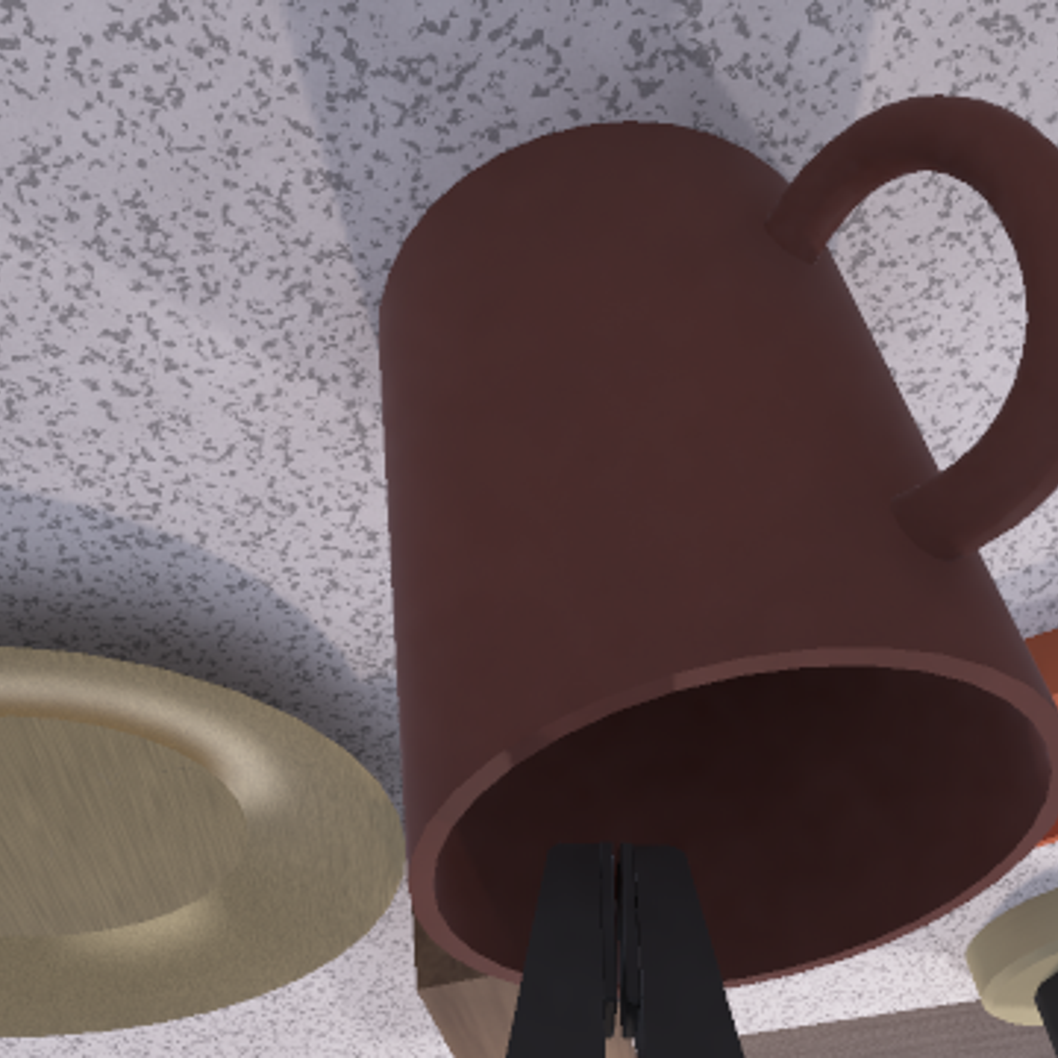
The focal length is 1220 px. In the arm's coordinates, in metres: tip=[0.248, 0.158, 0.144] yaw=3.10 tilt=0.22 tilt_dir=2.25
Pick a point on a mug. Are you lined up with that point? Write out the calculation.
Mug: at (712, 524)
Going straight down, the gripper lands at: (514, 311)
Offset right in the picture: about 0.013 m
Offset up in the picture: about 0.034 m (measured parallel to the ground, though from here the point appears below the landing spot)
Picture right, in the arm's axes = (cos(yaw), sin(yaw)) = (cos(3.10), sin(3.10)) = (-0.999, 0.042)
Picture up, in the arm's axes = (-sin(yaw), cos(yaw)) = (-0.042, -0.999)
Move = offset right * picture right + offset up * picture up = 0.013 * (-0.999, 0.042) + 0.034 * (-0.042, -0.999) = (-0.014, -0.033) m
Goal = tip + move = (0.248, 0.158) + (-0.014, -0.033) = (0.234, 0.125) m
Length of the move = sqrt((-0.014)^2 + (-0.033)^2) = 0.036 m
Lined up (within 0.02 m)? 0.036 >= 0.02, so no
